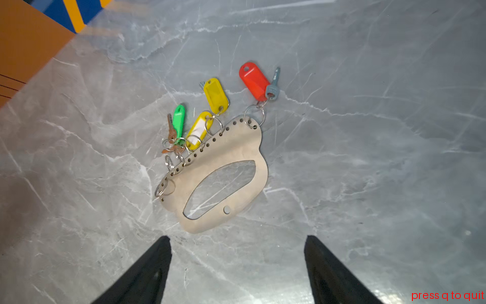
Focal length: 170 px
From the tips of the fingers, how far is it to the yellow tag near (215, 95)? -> 0.159 m
